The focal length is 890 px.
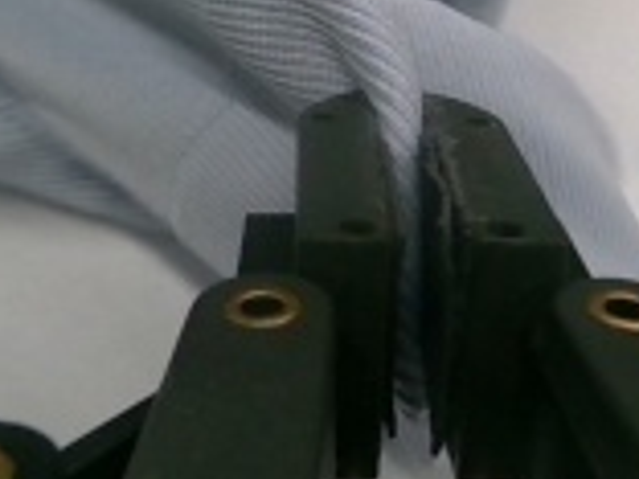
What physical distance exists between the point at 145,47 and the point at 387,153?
70mm

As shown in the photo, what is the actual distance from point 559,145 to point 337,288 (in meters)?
0.060

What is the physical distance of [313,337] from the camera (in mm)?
69

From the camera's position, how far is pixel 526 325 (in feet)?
0.261

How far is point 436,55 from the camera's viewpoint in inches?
4.88

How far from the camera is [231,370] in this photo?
0.216 ft

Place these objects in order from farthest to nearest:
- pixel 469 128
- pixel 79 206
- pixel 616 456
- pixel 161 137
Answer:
1. pixel 79 206
2. pixel 161 137
3. pixel 469 128
4. pixel 616 456

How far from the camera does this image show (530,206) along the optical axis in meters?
0.083

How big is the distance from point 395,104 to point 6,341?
0.113 metres

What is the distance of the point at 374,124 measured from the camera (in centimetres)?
10.3

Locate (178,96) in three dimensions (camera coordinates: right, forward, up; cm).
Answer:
(-2.4, 15.0, 2.4)

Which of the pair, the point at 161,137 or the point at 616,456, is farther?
the point at 161,137

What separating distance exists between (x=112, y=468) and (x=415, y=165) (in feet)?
0.167

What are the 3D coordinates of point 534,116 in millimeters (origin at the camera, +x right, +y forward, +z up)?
(31, 127, 18)

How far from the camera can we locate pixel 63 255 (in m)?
0.198

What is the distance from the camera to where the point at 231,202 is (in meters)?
0.148

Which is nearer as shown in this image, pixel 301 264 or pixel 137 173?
pixel 301 264

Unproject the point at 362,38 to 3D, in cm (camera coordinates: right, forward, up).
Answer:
(0.5, 10.8, 2.5)

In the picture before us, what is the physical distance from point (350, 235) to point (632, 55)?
205 mm

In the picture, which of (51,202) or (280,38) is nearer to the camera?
(280,38)

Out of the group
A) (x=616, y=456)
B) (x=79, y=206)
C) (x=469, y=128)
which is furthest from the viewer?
(x=79, y=206)

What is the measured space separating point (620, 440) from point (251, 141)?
0.093 metres

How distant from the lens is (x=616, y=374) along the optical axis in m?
0.065
